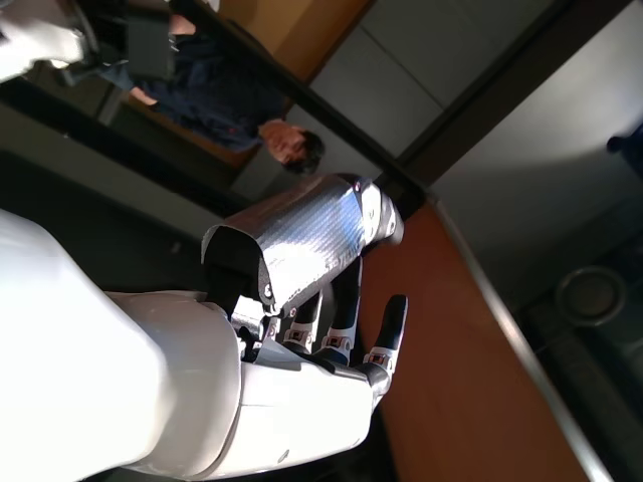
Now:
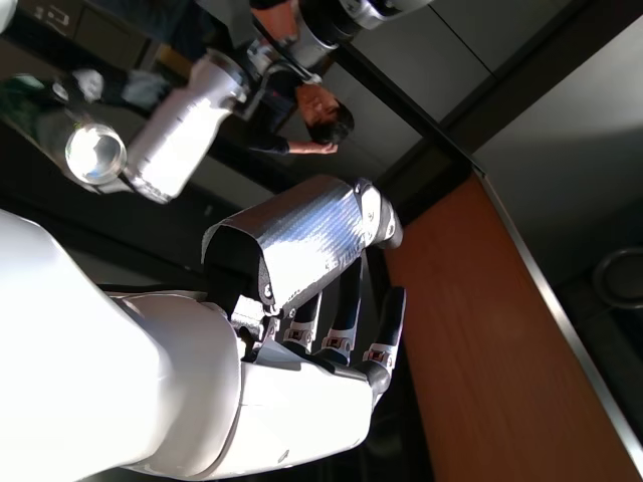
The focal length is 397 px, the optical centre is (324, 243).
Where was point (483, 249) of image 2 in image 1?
[441, 274]
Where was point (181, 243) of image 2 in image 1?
[148, 283]
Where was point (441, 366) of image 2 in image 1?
[407, 390]
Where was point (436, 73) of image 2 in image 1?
[394, 110]
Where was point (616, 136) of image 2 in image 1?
[562, 163]
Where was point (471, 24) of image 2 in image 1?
[423, 65]
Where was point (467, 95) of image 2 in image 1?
[425, 130]
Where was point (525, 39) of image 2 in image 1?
[474, 78]
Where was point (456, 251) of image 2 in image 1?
[416, 277]
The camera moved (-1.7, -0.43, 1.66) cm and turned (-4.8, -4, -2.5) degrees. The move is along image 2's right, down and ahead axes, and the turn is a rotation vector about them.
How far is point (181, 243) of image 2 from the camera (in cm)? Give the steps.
In image 1: (148, 283)
Lens distortion: small
Corrected for the turn = (148, 283) rotated by (4.8, 4, 2.5) degrees = (180, 242)
Parallax in x = 180 − 181 = -1 px, too small to triangulate
Depth ≈ 283.8 cm
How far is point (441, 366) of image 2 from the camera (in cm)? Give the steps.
In image 1: (407, 390)
Lens distortion: small
Corrected for the turn = (407, 390) rotated by (4.8, 4, 2.5) degrees = (428, 359)
Parallax in x = 428 − 441 = -13 px
Pixels from centre = 428 − 324 = 104 px
Depth = (focal length × move right − pixels from centre × move ahead) / parallax = (397 × (-1.7) − 104 × 1.66) / (-13) = (-674.9 − 172.64) / (-13) = -847.54 / (-13) = 65.2 cm
